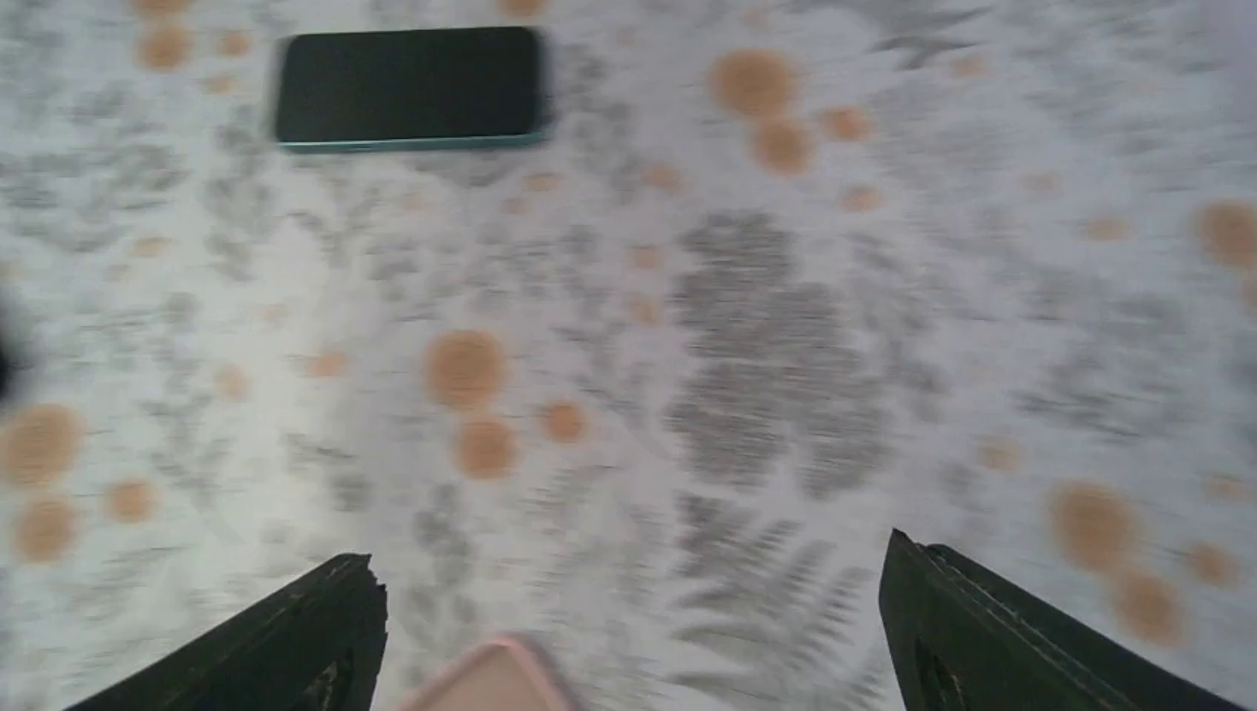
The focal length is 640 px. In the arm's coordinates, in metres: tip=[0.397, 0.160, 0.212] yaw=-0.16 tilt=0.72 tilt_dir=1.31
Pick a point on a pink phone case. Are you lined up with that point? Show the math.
Pink phone case: at (495, 680)
Going straight down, the gripper lands at: (613, 555)
Offset right in the image ≈ -0.050 m
Offset up in the image ≈ -0.052 m
Image right, in the arm's axes = (cos(yaw), sin(yaw)) = (cos(-0.16), sin(-0.16)) = (0.987, -0.159)
Image up, in the arm's axes = (-sin(yaw), cos(yaw)) = (0.159, 0.987)
Move = offset right × image right + offset up × image up = -0.050 × (0.987, -0.159) + (-0.052) × (0.159, 0.987) = (-0.058, -0.043) m
Goal = tip + move = (0.397, 0.160) + (-0.058, -0.043) = (0.339, 0.117) m
Distance to move = √((-0.058)² + (-0.043)²) = 0.072 m
Lined up (within 0.02 m)? 0.072 ≥ 0.02, so no
